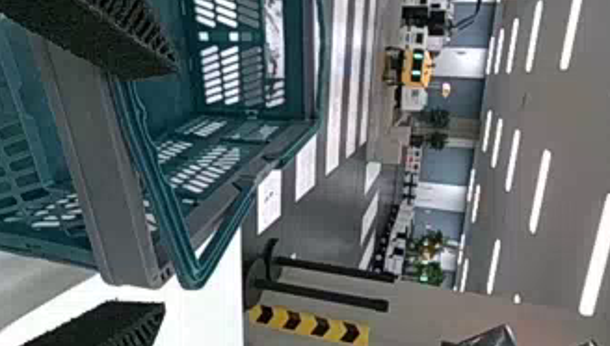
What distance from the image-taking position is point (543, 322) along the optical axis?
8.467 feet

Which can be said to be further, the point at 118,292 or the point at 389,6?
the point at 389,6

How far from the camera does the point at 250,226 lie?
8.036 ft

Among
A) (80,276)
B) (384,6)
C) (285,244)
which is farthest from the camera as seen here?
(384,6)

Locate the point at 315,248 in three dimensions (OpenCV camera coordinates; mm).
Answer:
(103, 745, 3967)

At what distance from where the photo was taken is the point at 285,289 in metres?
2.47

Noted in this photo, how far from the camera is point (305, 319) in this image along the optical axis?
2.50 m

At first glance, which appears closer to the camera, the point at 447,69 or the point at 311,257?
the point at 311,257

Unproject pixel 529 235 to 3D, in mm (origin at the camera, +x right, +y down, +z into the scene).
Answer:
(3681, 1024, 6464)

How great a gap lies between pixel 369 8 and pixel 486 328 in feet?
12.66

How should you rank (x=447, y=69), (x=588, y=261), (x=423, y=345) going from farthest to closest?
1. (x=447, y=69)
2. (x=588, y=261)
3. (x=423, y=345)

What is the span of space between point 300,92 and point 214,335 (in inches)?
15.14

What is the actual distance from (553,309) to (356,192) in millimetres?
3086

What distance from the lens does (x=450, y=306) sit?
274.4 cm

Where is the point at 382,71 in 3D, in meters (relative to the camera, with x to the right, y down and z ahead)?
(1.220, -1.601, 6.375)

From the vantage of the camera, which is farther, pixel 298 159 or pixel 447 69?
pixel 447 69

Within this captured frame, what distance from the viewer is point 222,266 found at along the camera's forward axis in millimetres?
594

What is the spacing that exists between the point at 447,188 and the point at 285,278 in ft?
35.03

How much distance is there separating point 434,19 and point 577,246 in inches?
220.49

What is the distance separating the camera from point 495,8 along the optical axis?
11710mm

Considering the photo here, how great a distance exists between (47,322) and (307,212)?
3.23 m

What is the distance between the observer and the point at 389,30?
6.55 m

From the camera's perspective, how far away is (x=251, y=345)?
2.67 meters
